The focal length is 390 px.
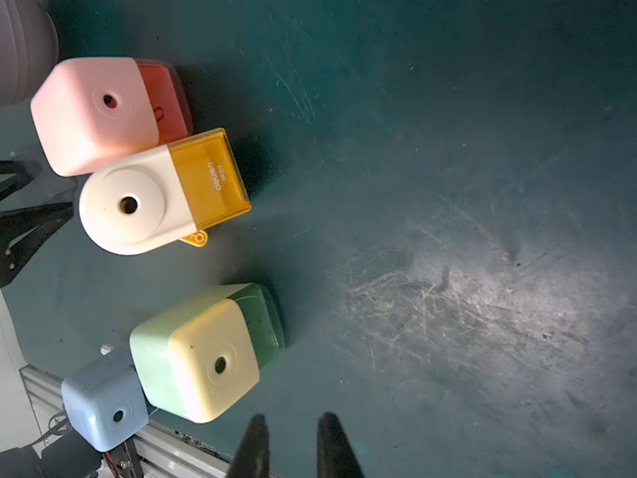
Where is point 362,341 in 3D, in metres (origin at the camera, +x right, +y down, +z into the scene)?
(0.025, 0.057, 0.239)

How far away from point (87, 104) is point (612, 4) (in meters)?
0.242

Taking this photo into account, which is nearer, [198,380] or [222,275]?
[198,380]

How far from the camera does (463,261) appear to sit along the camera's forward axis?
0.634 ft

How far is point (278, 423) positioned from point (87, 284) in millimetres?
286

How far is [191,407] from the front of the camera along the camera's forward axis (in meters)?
0.216

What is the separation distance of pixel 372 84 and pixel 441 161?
0.049 meters

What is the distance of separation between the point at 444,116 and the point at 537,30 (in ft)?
0.143

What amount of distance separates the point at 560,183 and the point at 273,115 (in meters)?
0.148

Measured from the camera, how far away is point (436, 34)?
0.563ft

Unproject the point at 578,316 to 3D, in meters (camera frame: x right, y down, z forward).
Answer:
(0.107, 0.030, 0.175)

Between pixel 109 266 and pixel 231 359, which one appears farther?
pixel 109 266

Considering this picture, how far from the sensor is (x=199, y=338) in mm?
216

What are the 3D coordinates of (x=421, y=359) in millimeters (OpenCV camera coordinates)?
(55, 60, 221)

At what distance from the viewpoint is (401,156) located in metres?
0.195

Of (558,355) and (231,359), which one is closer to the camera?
(558,355)

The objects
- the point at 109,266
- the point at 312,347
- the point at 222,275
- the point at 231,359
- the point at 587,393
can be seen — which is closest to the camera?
the point at 587,393

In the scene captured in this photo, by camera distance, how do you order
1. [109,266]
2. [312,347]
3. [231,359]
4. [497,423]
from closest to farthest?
[497,423] → [231,359] → [312,347] → [109,266]

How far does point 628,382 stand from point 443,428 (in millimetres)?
88

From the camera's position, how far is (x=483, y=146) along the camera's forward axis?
0.174m

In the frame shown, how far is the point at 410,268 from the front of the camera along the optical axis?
209 millimetres

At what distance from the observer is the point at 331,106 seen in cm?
20.7

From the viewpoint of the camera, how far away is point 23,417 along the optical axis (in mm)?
720
